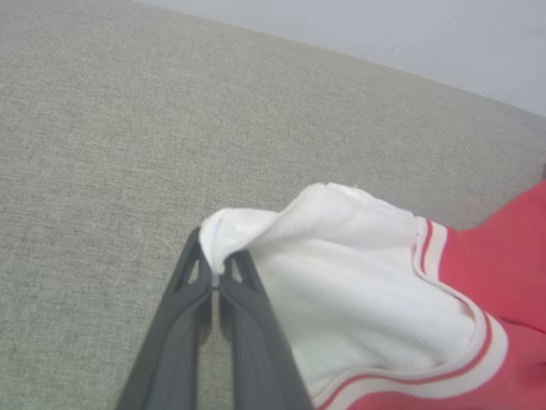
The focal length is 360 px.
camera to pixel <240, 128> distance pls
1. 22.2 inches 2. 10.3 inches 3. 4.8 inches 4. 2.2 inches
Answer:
2.
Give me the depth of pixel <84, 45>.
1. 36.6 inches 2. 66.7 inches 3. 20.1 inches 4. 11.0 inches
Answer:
4.
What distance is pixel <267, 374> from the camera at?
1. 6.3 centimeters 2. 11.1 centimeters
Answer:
1.
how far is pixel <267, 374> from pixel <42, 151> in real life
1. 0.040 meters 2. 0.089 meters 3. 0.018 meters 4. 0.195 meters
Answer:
4.
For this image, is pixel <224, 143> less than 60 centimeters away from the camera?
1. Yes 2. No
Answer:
1.
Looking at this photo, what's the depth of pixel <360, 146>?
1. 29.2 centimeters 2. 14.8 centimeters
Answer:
1.
